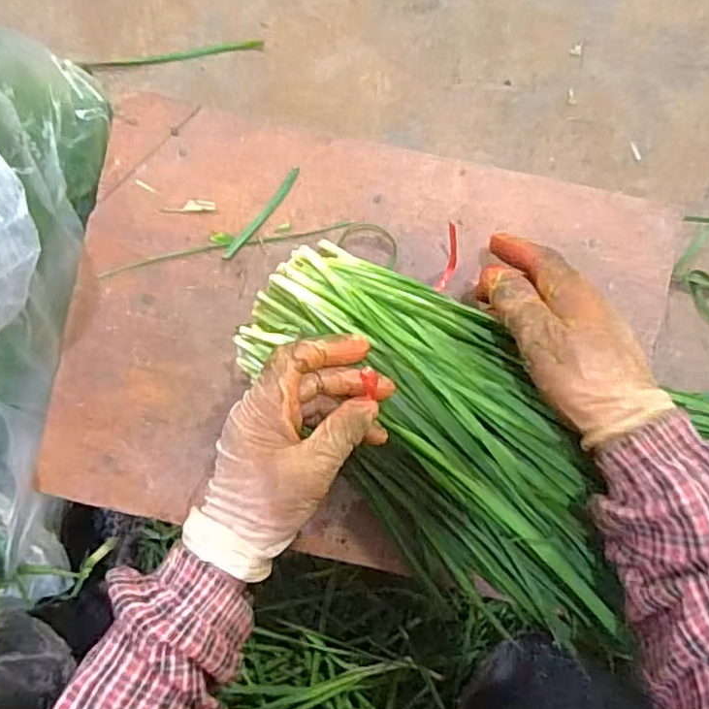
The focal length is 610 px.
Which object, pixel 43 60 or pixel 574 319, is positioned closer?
pixel 574 319

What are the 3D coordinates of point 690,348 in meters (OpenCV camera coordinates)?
(0.423, -0.007, 0.752)

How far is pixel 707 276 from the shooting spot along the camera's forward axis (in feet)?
2.435

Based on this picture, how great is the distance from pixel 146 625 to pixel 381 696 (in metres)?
0.356

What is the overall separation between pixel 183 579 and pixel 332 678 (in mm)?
313

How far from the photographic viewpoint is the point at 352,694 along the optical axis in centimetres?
59.3

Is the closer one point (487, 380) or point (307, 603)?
point (487, 380)

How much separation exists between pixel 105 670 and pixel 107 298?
10.73 inches

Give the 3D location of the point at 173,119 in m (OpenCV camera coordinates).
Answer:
(-0.141, -0.183, 0.482)

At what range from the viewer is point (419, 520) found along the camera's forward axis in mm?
441

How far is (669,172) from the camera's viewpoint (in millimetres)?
741

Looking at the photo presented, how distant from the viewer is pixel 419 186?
0.474 m

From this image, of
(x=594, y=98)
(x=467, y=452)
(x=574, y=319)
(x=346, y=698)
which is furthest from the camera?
(x=594, y=98)

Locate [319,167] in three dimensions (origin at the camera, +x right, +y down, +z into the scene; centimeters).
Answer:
(-2.7, -14.6, 47.6)

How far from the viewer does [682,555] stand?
0.306m

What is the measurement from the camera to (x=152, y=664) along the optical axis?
320 mm

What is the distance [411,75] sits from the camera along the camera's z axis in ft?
2.459

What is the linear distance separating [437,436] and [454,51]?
1.832 ft

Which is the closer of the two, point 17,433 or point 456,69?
point 17,433

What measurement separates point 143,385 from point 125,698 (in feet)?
0.758

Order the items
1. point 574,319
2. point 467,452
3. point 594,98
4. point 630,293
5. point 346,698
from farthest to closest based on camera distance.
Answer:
point 594,98, point 346,698, point 630,293, point 467,452, point 574,319

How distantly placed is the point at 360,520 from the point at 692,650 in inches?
9.56

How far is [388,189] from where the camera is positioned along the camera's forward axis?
475 mm
